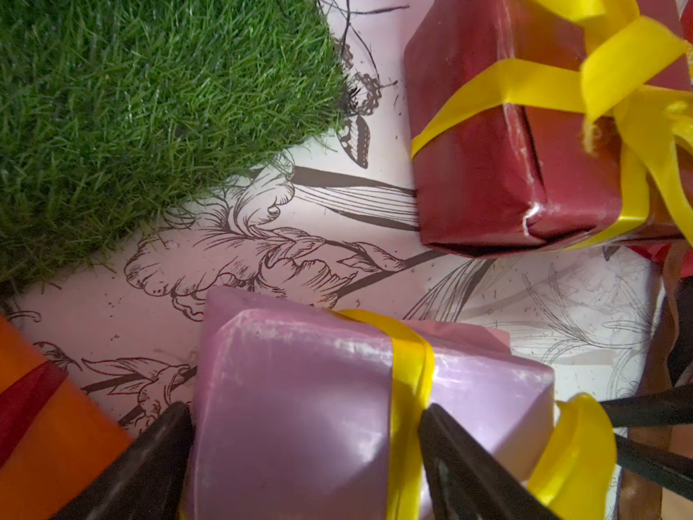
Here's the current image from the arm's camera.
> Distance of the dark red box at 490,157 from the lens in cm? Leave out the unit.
14.2
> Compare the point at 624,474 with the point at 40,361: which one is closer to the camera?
point at 40,361
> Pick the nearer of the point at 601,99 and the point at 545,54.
point at 601,99
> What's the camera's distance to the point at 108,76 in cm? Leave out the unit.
12.5
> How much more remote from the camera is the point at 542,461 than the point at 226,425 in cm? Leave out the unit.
3.6
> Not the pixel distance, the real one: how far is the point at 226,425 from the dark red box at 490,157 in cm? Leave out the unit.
14.5
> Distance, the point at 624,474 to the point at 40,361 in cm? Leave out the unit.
37.6
